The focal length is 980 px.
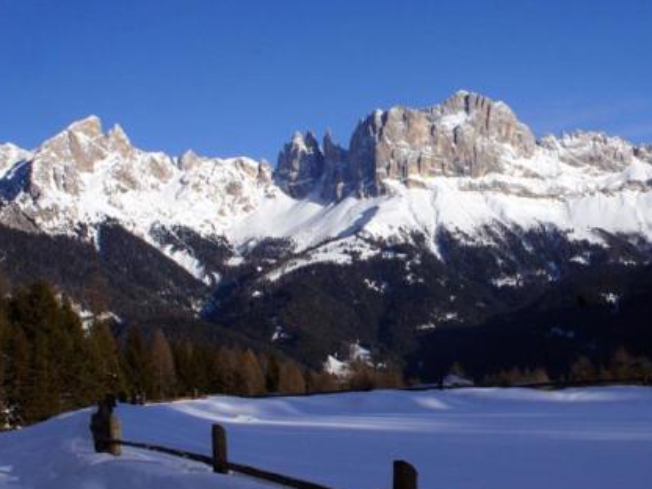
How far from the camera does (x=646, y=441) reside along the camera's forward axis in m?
19.2

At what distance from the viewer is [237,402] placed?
39785mm

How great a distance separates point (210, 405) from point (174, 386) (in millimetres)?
44070

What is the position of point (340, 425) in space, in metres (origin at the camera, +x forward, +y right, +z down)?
(28.86, 0.45, 5.32)

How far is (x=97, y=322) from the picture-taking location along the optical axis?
6942 cm

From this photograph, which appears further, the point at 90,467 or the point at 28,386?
the point at 28,386

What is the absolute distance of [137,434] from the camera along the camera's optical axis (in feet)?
76.0

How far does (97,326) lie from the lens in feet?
226

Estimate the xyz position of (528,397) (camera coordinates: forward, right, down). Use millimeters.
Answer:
(38335, 8028, 6037)

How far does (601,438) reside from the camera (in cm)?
2047

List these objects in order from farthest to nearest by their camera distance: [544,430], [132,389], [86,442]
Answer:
[132,389], [544,430], [86,442]

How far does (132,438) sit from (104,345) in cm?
4559

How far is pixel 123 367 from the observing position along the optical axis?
72065mm

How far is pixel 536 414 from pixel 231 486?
70.7ft

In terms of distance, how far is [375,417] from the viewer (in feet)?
108

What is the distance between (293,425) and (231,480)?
749 inches

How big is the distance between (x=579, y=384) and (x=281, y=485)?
1242 inches

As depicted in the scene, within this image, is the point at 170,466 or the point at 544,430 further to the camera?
the point at 544,430

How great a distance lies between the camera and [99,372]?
6295 centimetres

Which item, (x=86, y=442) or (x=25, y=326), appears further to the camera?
(x=25, y=326)

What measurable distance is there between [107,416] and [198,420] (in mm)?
13647

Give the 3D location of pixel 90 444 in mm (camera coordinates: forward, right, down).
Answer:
(19592, -4609, 3920)

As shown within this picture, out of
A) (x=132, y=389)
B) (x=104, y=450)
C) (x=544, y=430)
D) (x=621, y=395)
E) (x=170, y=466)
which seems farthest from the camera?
(x=132, y=389)
